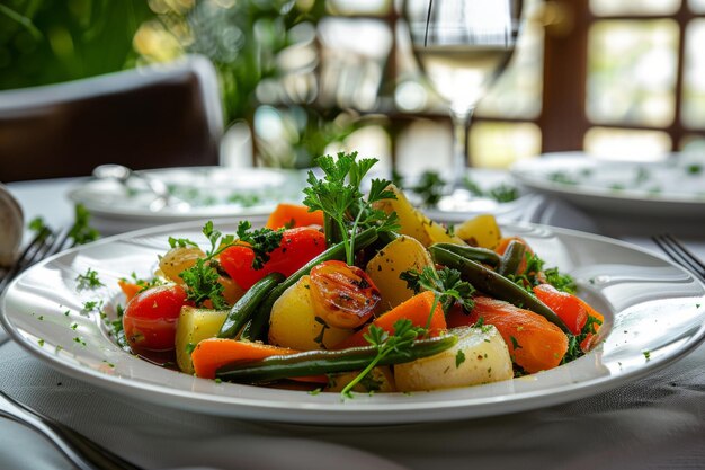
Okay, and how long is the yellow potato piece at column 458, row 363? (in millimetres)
approximately 47 mm
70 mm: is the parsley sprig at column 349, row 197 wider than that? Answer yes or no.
no
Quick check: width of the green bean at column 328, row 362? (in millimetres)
approximately 9 mm
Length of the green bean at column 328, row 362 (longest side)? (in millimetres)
approximately 101 mm
